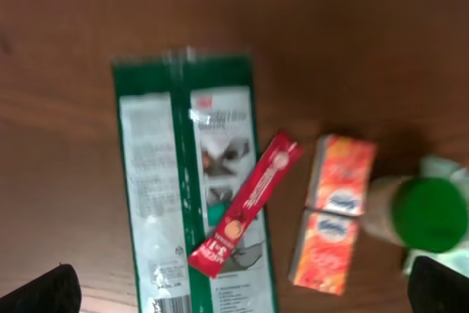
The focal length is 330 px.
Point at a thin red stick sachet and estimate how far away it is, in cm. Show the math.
Location: (245, 204)
Edge pixels: (200, 270), (291, 138)
Size in pixels = sqrt((291 - 200)^2 + (270 - 138)^2) = 160 px
Physical size: about 15.9 cm
Distance from the camera = focal length * physical size / size in pixels = 330 * 15.9 / 160 = 32.8 cm
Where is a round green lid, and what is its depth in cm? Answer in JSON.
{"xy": [427, 214], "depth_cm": 27.6}
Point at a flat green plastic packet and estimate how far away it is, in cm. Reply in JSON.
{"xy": [182, 150], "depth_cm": 32.1}
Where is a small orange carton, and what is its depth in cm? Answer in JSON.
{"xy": [325, 253], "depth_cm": 31.9}
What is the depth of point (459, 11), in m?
0.377
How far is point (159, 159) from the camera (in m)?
0.318
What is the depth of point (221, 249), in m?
0.315
